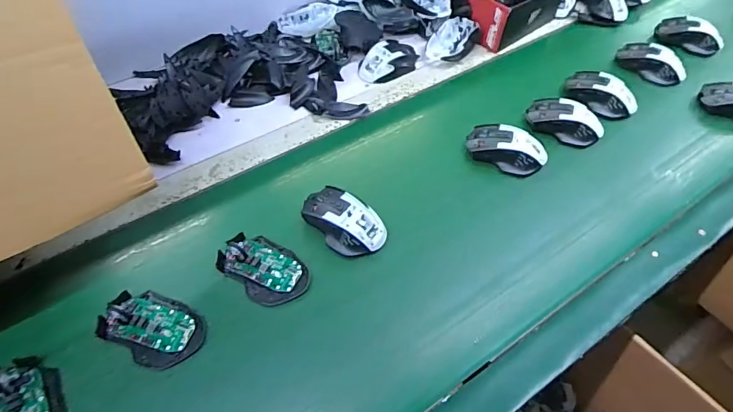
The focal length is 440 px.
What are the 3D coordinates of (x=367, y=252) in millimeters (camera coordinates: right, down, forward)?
(1, 59, 557)

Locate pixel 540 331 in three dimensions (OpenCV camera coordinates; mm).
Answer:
(201, 145, 506)

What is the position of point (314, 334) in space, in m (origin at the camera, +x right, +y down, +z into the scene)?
(-0.062, 0.156, 0.531)

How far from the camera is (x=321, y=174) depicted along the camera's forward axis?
645 millimetres

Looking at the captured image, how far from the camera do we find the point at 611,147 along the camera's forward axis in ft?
2.462

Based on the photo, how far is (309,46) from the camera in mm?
791

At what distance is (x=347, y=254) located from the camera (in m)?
0.556

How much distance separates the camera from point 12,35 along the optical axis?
14.01 inches

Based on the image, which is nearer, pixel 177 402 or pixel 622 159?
pixel 177 402

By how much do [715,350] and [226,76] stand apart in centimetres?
125.8

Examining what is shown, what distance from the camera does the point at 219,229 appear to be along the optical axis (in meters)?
0.560

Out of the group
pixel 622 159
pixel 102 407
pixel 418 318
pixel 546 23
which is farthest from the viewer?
pixel 546 23

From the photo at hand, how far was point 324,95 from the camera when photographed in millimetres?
723

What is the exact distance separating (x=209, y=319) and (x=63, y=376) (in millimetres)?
159

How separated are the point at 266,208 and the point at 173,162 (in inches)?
6.14

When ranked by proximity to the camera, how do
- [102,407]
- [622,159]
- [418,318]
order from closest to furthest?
[102,407]
[418,318]
[622,159]

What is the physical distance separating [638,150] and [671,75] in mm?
159

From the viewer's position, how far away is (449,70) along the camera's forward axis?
0.780 metres

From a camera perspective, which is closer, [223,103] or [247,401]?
[247,401]

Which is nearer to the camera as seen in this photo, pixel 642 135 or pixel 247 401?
pixel 247 401

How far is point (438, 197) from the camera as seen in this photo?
66.2 centimetres

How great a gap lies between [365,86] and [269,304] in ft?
1.355

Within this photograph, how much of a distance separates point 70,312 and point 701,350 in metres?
1.373
